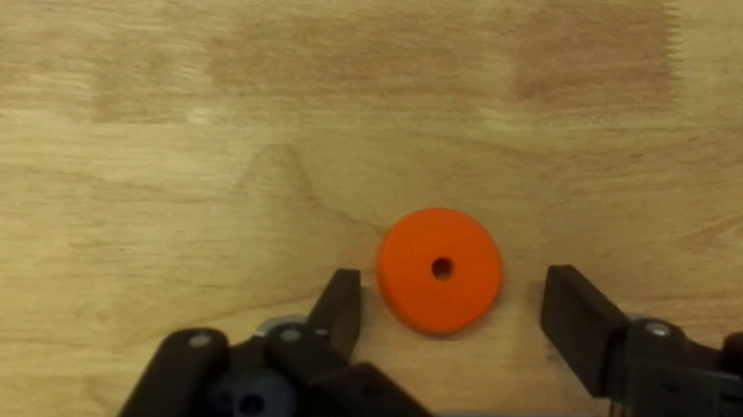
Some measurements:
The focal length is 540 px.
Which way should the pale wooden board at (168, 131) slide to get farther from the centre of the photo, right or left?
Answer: left
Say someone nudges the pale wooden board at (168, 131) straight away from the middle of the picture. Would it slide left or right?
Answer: left
